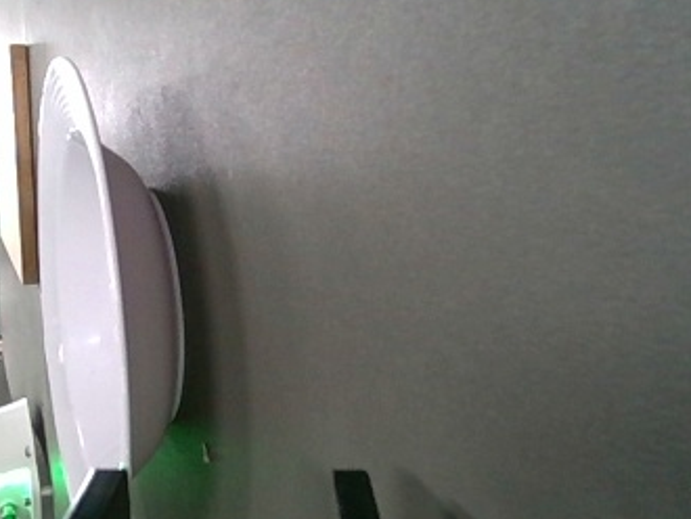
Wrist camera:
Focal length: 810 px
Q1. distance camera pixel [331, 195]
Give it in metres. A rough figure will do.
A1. 0.19 m.

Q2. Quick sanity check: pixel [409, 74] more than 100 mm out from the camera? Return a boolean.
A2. True

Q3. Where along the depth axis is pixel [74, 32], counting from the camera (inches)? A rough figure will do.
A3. Depth: 19 in.

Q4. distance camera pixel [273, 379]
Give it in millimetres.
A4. Looks like 232 mm.

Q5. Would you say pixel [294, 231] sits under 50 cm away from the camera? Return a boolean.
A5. True

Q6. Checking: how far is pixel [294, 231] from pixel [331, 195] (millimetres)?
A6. I get 24 mm.

